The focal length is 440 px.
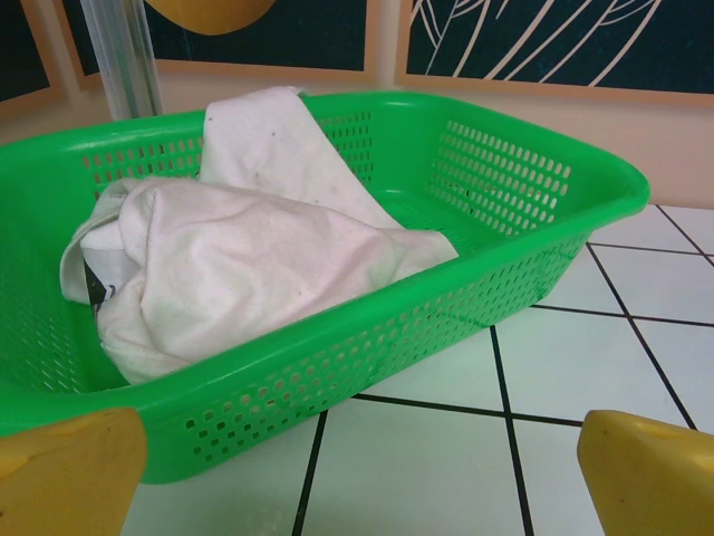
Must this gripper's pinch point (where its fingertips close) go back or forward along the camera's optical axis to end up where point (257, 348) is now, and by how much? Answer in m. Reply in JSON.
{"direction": "forward", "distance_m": 0.053}

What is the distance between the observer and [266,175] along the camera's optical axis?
1.135 ft

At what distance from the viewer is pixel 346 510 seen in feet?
0.638

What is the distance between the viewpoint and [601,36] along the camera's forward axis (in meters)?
0.391

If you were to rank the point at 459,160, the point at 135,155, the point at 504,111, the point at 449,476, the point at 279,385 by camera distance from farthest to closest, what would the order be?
1. the point at 504,111
2. the point at 459,160
3. the point at 135,155
4. the point at 449,476
5. the point at 279,385

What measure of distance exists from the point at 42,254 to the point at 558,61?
1.468 feet

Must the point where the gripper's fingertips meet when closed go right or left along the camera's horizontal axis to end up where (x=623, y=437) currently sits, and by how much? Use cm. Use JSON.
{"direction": "right", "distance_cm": 4.8}

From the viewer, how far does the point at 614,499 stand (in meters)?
0.083

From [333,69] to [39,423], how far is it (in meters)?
0.399

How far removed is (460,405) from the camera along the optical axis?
0.244 m

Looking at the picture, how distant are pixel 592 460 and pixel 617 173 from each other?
24.4 cm

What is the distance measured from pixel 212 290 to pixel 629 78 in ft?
1.388

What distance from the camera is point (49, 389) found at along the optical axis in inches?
7.14

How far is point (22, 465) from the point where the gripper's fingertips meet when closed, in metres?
0.059

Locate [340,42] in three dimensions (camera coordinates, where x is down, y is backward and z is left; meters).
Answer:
(-0.218, -0.420, 0.013)

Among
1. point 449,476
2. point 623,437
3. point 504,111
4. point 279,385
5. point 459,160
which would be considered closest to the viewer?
point 623,437

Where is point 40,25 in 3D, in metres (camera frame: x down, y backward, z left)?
(-0.196, -0.350, 0.251)

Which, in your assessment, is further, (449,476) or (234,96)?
(234,96)

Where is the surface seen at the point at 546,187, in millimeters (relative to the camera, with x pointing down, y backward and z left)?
(-63, -331, -144)

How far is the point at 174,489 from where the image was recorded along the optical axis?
199 mm

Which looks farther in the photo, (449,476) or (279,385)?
(449,476)

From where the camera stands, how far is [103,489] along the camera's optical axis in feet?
0.264

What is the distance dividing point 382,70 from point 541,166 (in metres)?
0.190

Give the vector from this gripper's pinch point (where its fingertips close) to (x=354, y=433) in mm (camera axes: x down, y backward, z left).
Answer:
(50, -133, 2)

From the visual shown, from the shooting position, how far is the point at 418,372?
0.862 feet

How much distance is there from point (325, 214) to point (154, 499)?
0.169 m

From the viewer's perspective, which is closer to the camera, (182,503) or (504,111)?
(182,503)
